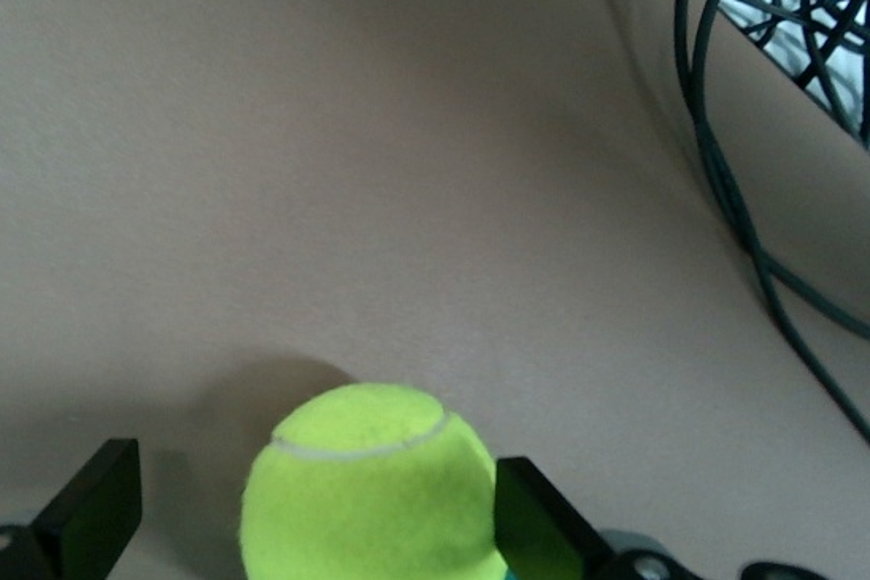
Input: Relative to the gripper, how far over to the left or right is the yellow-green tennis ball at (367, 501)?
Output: right by 0.011 m
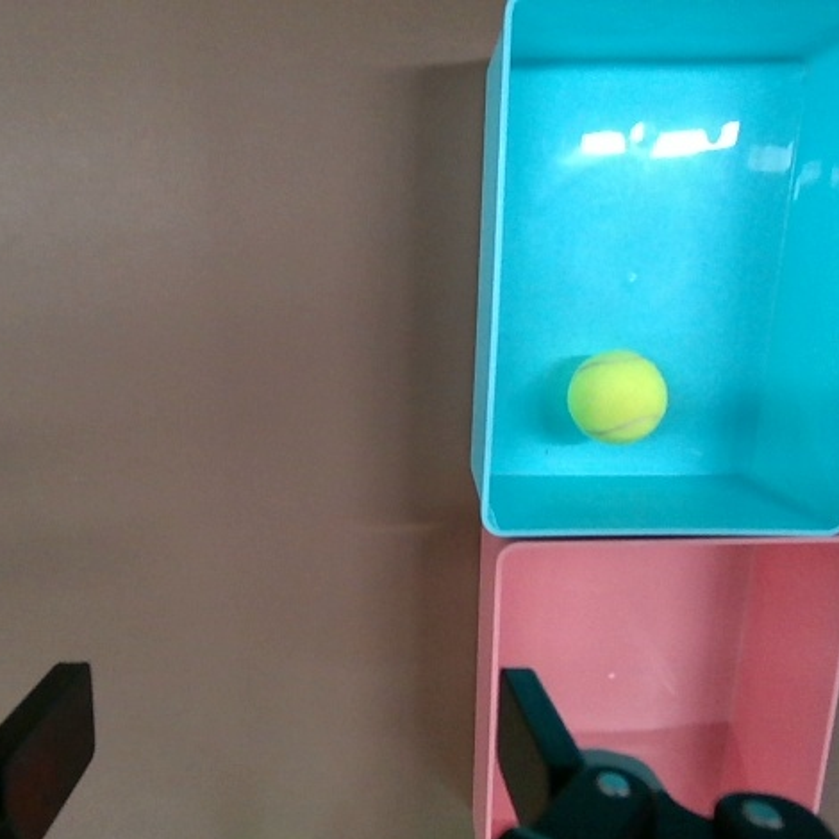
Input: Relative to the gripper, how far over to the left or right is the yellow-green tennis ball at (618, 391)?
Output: right by 0.198 m
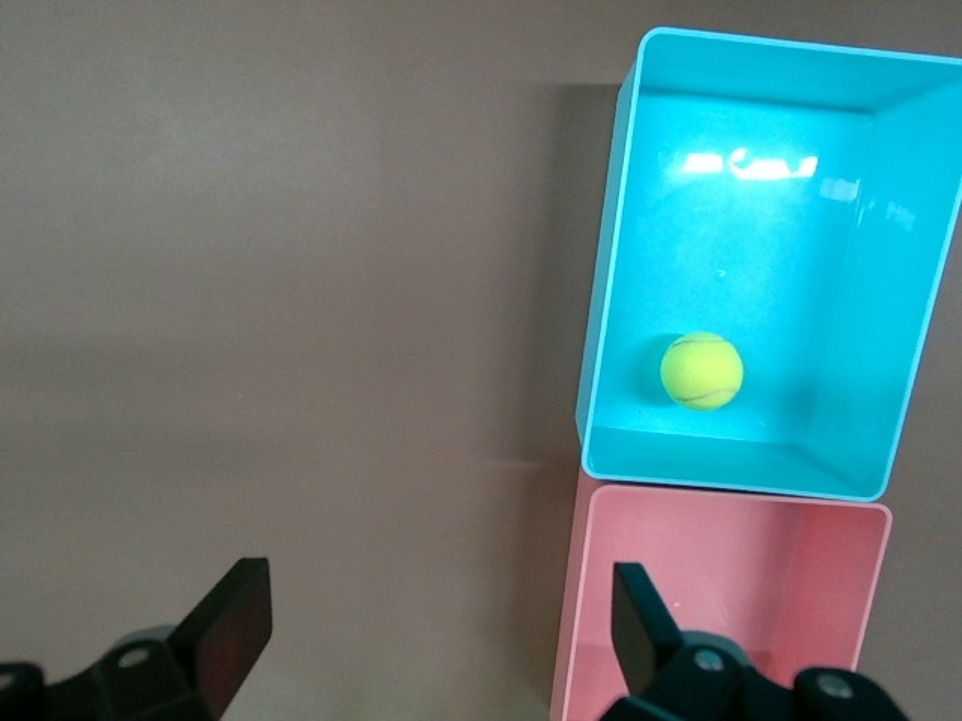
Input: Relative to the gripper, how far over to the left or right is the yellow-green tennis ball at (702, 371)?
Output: right by 0.192 m
